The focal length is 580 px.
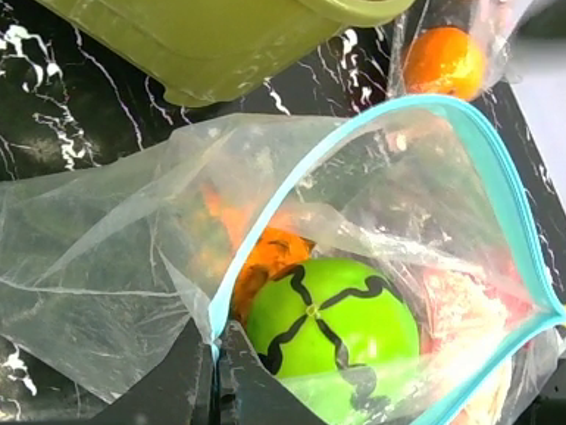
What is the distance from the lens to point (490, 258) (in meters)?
0.238

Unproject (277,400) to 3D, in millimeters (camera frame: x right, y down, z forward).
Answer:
(-1, 30, 90)

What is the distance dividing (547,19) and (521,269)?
12.0 cm

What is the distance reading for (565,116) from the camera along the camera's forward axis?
76.9 cm

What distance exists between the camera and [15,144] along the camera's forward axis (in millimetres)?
340

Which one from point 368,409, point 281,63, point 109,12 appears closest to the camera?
point 368,409

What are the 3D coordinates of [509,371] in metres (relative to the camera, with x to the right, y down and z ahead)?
(0.180, 0.127, 0.466)

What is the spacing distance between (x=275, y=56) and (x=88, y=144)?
0.436 ft

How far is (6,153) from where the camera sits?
13.22 inches

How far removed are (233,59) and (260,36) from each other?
3.3cm

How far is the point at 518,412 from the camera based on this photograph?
47.4 cm

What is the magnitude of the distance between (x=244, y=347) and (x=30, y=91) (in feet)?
0.990

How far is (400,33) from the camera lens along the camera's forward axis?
0.569m

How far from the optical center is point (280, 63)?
14.53 inches

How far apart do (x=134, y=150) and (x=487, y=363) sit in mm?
262

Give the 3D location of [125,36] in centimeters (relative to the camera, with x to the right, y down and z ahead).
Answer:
(-9.8, -11.0, 35.7)

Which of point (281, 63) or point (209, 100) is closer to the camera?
point (281, 63)

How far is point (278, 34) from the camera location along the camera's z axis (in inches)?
12.86

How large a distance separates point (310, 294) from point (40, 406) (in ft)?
0.577

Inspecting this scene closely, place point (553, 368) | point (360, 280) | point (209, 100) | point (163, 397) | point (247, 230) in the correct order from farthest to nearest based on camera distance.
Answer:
point (553, 368)
point (209, 100)
point (360, 280)
point (247, 230)
point (163, 397)

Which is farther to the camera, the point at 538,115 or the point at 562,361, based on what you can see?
the point at 538,115

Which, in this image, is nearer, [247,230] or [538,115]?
[247,230]

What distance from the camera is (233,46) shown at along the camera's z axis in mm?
343
